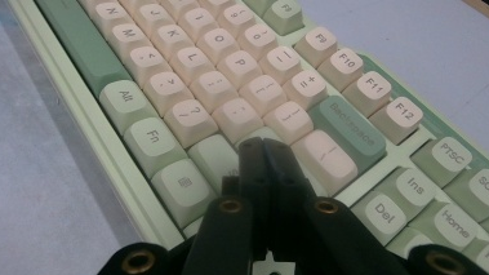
Longest side of the long cream key — how long?
(1) 25 mm (2) 45 mm
-> (1)
